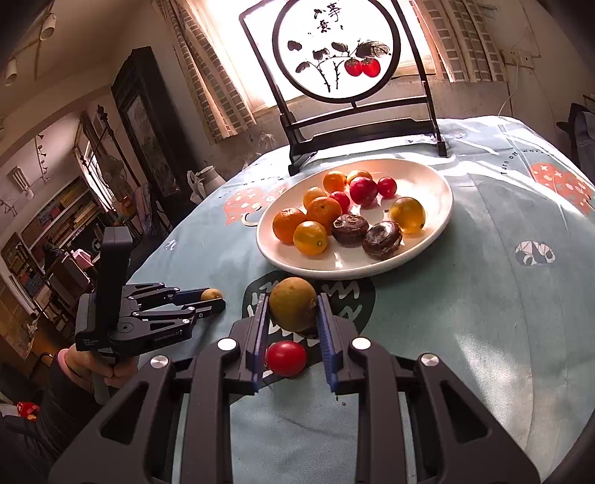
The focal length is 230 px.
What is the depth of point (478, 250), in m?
0.17
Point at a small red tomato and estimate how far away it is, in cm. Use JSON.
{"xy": [286, 358], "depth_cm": 15.8}
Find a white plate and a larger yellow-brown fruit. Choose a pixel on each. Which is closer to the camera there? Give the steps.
White plate: at (420, 182), depth ≈ 28.3 cm
Larger yellow-brown fruit: at (292, 301), depth ≈ 11.4 cm
Depths: 11.4 < 28.3
Answer: larger yellow-brown fruit
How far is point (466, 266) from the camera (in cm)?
16.8
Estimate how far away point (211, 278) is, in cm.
31.7
